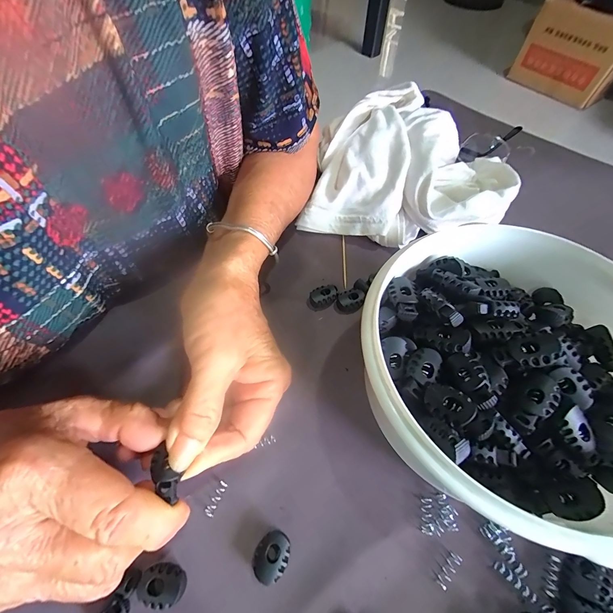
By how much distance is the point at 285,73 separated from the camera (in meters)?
0.214

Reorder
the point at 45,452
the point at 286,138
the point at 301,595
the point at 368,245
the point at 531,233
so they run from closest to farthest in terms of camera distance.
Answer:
the point at 45,452 < the point at 301,595 < the point at 531,233 < the point at 286,138 < the point at 368,245

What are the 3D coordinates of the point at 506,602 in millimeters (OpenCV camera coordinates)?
(103, 153, 156)

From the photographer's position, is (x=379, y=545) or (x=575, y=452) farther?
(x=379, y=545)

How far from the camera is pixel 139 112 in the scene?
167mm

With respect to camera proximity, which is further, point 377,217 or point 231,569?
point 377,217

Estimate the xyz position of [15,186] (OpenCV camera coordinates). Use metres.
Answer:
(-0.137, -0.057, 0.143)

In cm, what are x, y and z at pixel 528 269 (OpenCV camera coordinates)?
(15.1, -2.5, 20.5)

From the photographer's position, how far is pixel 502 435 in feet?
0.451

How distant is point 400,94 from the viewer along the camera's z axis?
29.1 centimetres

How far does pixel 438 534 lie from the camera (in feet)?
0.554

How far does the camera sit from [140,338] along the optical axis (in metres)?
0.227

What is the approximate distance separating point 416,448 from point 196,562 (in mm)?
135

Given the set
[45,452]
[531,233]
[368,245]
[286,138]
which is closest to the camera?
[45,452]

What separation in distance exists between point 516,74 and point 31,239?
85.27 inches

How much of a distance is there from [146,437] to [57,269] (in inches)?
4.61

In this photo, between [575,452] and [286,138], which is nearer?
[575,452]

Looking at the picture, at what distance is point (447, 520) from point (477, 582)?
0.030 m

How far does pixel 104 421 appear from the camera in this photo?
0.504ft

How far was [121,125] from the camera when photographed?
169mm

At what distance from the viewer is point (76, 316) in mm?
216

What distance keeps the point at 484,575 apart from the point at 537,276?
0.179m

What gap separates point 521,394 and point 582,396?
30 mm
